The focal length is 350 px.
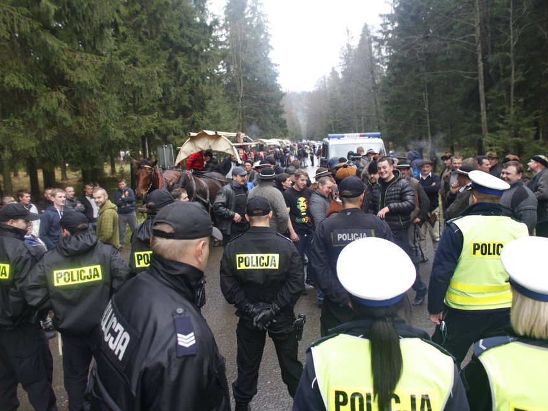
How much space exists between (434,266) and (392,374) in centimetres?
199

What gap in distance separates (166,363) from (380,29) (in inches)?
1503

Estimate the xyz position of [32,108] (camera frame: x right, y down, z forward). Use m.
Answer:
(-5.88, -2.35, 8.38)

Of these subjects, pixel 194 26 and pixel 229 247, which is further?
pixel 194 26

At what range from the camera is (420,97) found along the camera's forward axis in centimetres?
2900

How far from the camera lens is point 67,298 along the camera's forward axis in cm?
314

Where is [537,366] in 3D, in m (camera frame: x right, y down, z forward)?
(1.08, 0.66, 1.44)

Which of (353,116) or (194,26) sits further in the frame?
(353,116)

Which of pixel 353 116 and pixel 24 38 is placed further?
pixel 353 116

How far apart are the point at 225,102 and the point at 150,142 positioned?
16.5 meters

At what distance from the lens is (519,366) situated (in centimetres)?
146

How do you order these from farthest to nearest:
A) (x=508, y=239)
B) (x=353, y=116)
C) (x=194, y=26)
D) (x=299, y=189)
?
1. (x=353, y=116)
2. (x=194, y=26)
3. (x=299, y=189)
4. (x=508, y=239)

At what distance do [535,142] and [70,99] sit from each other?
1904 cm

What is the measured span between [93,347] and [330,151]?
12.0 m

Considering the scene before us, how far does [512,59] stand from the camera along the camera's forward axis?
18327 mm

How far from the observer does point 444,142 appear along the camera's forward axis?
28.9 meters

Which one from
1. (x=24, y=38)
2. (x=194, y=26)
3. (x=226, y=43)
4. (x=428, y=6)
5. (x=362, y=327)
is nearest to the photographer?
(x=362, y=327)

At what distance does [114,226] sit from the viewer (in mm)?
6825

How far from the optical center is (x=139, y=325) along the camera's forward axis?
1546 millimetres

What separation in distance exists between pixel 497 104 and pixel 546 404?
23.9 meters

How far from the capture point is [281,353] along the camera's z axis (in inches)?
130

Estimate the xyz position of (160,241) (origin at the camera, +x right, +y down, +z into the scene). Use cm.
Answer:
(-59, 19, 180)

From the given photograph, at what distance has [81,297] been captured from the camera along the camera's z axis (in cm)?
318
